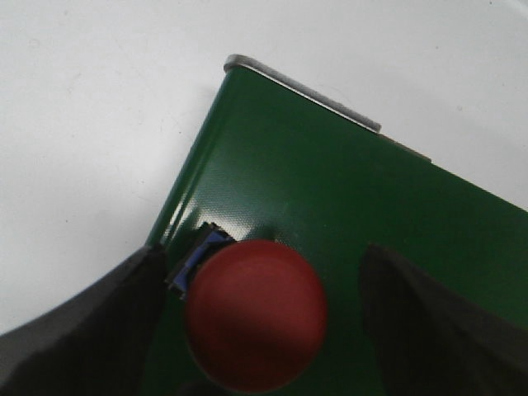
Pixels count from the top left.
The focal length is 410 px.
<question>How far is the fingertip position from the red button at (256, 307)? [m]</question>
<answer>0.003 metres</answer>
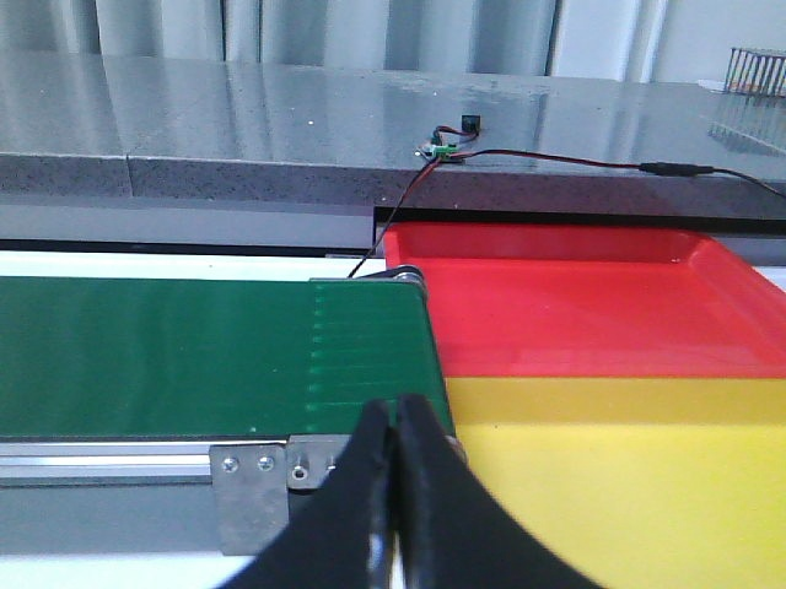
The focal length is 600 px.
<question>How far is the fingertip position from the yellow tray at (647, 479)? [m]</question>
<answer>0.282 metres</answer>
